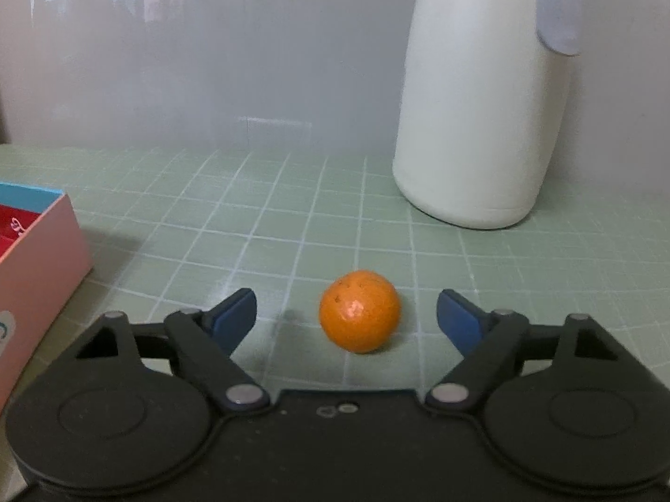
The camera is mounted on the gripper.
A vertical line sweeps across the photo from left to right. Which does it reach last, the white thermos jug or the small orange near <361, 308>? the white thermos jug
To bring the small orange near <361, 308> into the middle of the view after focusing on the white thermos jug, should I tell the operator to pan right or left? left
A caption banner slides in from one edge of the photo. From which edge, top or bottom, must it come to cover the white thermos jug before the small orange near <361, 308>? top
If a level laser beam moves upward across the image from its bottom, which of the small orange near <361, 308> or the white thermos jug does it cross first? the small orange
